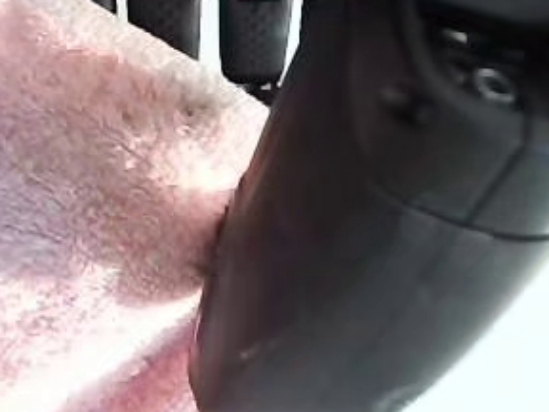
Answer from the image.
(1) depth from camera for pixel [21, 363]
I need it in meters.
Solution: 0.093 meters.
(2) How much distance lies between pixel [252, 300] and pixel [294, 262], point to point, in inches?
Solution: 0.4 inches.
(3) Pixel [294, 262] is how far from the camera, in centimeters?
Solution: 6.7 centimeters.
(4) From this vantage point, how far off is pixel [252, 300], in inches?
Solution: 3.0 inches.
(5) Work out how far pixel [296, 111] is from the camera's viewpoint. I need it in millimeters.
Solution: 64 millimeters.
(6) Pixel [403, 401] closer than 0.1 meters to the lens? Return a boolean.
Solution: True
